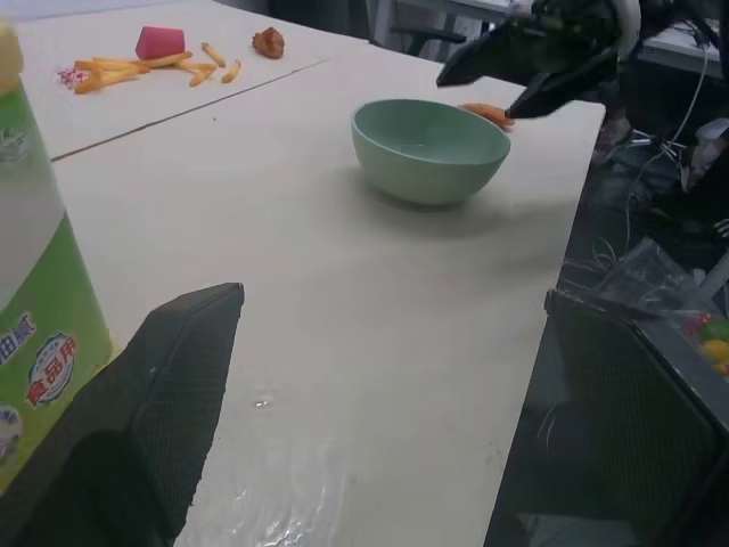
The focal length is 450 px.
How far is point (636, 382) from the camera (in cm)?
7.0
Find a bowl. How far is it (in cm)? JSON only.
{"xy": [429, 148], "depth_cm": 41.3}
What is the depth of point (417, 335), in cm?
25.1
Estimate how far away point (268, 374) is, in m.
0.219
